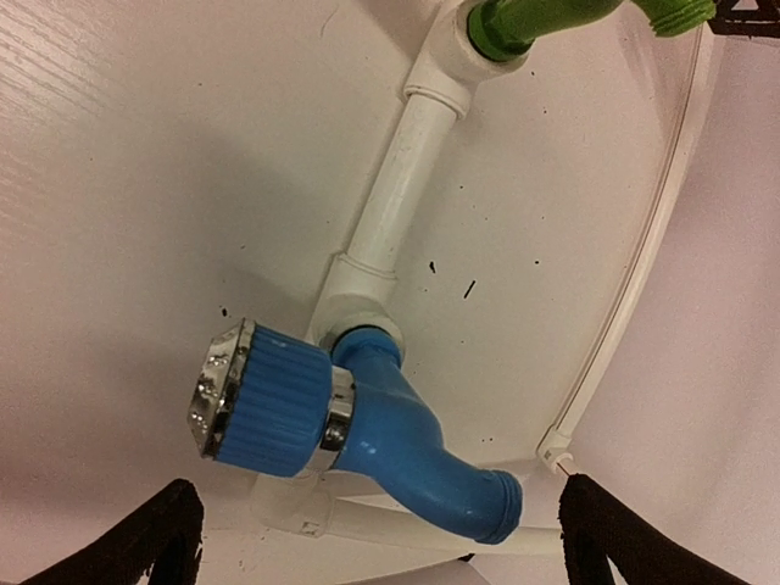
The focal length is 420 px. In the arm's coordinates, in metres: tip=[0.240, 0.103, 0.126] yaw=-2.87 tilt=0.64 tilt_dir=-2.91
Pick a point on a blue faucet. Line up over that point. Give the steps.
Blue faucet: pixel (355, 427)
Spot straight below the gripper: (370, 482)
Error right in the image ≈ 0.001 m
Error up in the image ≈ 0.014 m
Image right, in the arm's axes = (cos(yaw), sin(yaw)) = (cos(-2.87), sin(-2.87)) = (-0.963, -0.268)
Image up, in the arm's axes = (-sin(yaw), cos(yaw)) = (0.268, -0.963)
Move = error right × image right + error up × image up = 0.001 × (-0.963, -0.268) + 0.014 × (0.268, -0.963) = (0.003, -0.014) m
Goal = tip + move = (0.240, 0.103) + (0.003, -0.014) = (0.243, 0.089) m
Length of the move = √(0.003² + (-0.014)²) = 0.014 m
Lined up before the move (within 0.02 m)? 0.014 < 0.02, so yes
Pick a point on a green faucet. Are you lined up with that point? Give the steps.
Green faucet: pixel (536, 24)
Spot straight below the gripper: (370, 482)
Error right in the image ≈ 0.097 m
Error up in the image ≈ 0.116 m
Image right, in the arm's axes = (cos(yaw), sin(yaw)) = (cos(-2.87), sin(-2.87)) = (-0.963, -0.268)
Image up, in the arm's axes = (-sin(yaw), cos(yaw)) = (0.268, -0.963)
Move = error right × image right + error up × image up = 0.097 × (-0.963, -0.268) + 0.116 × (0.268, -0.963) = (-0.062, -0.138) m
Goal = tip + move = (0.240, 0.103) + (-0.062, -0.138) = (0.178, -0.035) m
Length of the move = √((-0.062)² + (-0.138)²) = 0.151 m
Lined up (within 0.02 m)? 0.151 ≥ 0.02, so no
